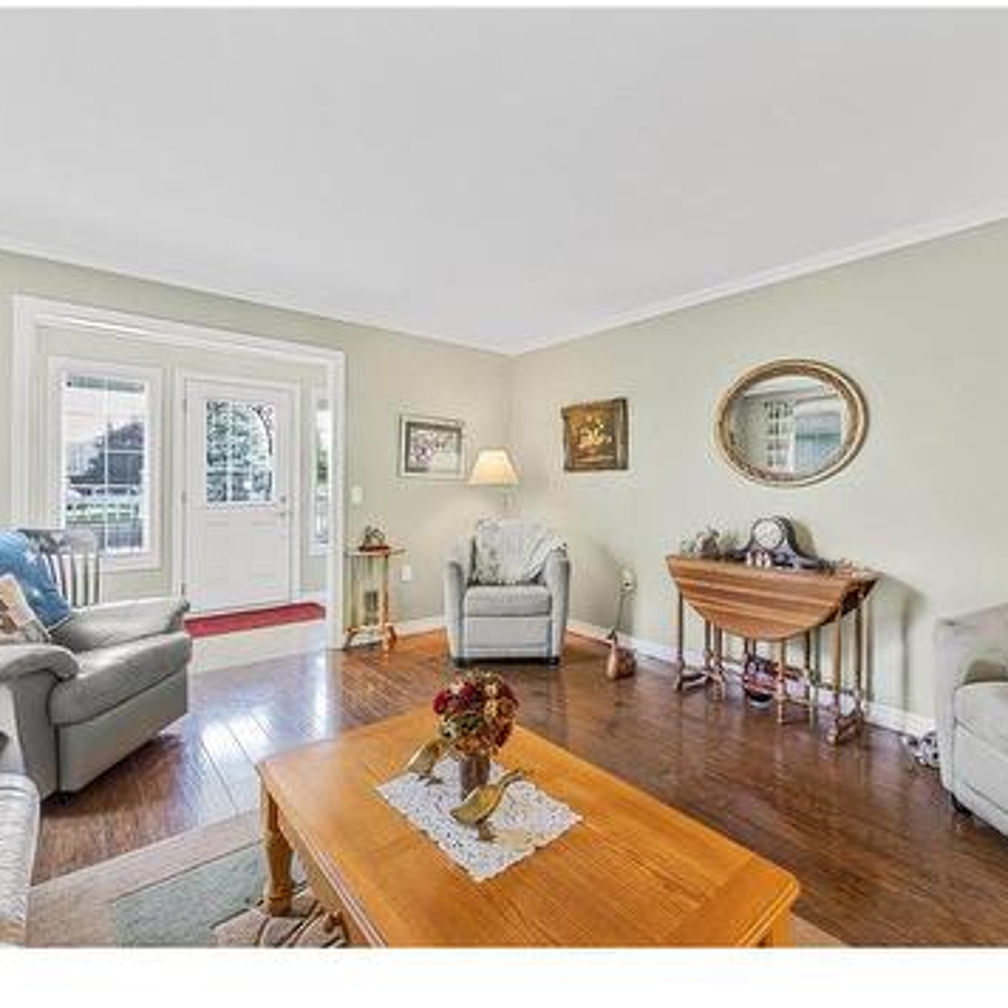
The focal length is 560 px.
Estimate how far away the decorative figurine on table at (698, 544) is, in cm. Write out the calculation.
Opposite edges: (680, 541), (723, 541)
Actual size ~ 24.0 cm
Size in the image = 723 - 680 = 43 px
Distance from the camera = focal length * actual size / size in the image = 560 * 24.0 / 43 = 312.6 cm
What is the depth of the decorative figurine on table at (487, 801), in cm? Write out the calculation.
Opposite edges: (512, 771), (478, 839)
Actual size ~ 15.8 cm
Size in the image = sqrt((512 - 478)**2 + (839 - 771)**2) = 76 px
Distance from the camera = focal length * actual size / size in the image = 560 * 15.8 / 76 = 116.4 cm
